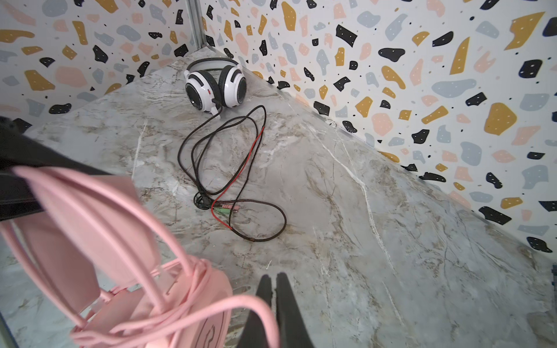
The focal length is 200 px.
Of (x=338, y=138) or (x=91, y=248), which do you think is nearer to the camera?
(x=91, y=248)

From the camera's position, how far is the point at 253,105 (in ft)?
1.932

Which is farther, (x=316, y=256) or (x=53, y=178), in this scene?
(x=316, y=256)

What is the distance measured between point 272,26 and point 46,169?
59.1 centimetres

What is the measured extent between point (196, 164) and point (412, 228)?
1.691ft

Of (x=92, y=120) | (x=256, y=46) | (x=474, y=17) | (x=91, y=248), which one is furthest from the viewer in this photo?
(x=256, y=46)

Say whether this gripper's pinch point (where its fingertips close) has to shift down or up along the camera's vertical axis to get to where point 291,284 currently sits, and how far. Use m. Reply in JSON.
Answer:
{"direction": "down", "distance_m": 0.141}

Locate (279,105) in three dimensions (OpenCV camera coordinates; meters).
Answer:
(0.017, -0.192, 0.602)

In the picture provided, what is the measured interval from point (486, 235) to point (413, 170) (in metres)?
0.198

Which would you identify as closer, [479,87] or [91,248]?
[91,248]

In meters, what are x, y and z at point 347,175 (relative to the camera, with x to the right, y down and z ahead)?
(0.186, 0.007, 0.495)

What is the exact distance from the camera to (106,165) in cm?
43.7

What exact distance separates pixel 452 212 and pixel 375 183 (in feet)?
0.623

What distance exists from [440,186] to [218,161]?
0.583m

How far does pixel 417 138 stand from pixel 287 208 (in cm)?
36.7

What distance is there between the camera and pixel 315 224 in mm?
419

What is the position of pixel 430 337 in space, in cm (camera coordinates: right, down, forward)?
(27.2, 26.8, 33.8)

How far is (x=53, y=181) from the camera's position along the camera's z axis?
0.117 metres

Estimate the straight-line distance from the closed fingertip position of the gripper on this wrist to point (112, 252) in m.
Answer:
0.099

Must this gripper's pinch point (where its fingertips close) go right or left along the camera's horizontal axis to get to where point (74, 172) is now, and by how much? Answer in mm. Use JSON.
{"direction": "left", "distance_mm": 127}

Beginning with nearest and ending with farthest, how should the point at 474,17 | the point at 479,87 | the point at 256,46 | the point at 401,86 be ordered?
the point at 474,17, the point at 479,87, the point at 401,86, the point at 256,46

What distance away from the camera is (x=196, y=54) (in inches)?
27.12

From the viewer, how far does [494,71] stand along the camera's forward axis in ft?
1.124

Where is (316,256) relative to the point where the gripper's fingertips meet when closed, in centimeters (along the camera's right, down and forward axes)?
(8.5, 10.6, 29.2)

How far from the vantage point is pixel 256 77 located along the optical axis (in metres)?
0.671

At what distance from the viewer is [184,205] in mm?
411

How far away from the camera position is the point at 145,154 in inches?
18.26
